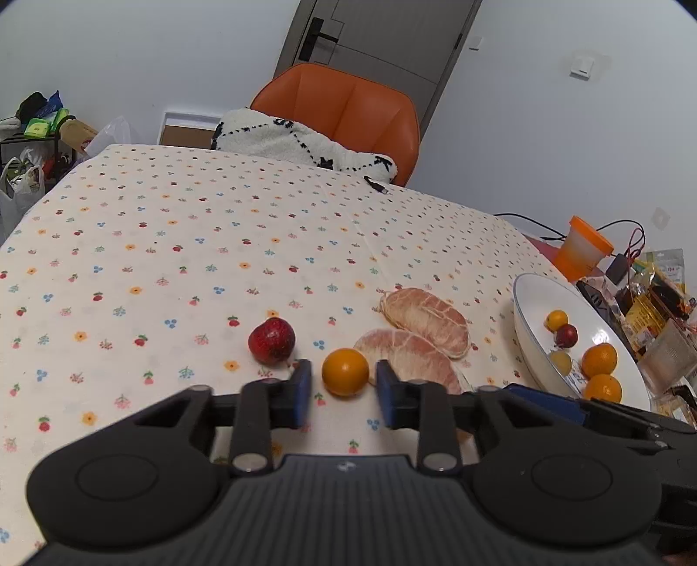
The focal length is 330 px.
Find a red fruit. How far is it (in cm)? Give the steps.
Location: (272, 340)
Edge pixels: (253, 357), (292, 328)
Span in the image = √((292 - 253)² + (357 - 328)²) = 49 px
Real span ≈ 2.6 cm
Distance from the camera = focal length · real span / span in the image = 330 · 2.6 / 49 = 17.5 cm
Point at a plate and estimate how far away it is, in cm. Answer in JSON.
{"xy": [529, 348], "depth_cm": 21.9}
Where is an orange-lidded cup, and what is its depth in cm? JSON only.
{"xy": [582, 252], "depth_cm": 45.8}
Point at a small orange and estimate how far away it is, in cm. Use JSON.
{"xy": [346, 372], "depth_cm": 15.9}
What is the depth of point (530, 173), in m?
1.046
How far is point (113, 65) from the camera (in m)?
0.948
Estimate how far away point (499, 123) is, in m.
1.172
